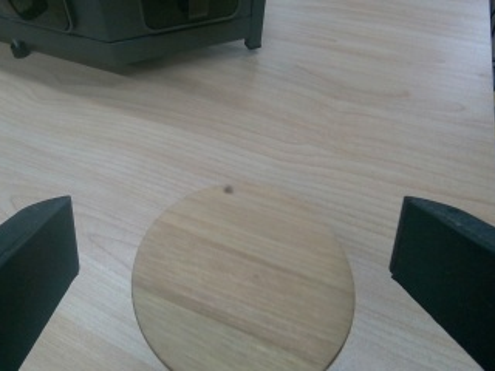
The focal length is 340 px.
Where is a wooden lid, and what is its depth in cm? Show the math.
Position in the image: (243, 274)
Endpoints: (133, 277), (351, 277)
Span in pixels = 351 - 133 = 218 px
Actual span: about 6.4 cm
Depth = focal length * actual span / span in pixels = 340 * 6.4 / 218 = 10.0 cm
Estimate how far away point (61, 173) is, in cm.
23.2
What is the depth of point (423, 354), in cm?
15.7
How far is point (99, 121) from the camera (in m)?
0.262
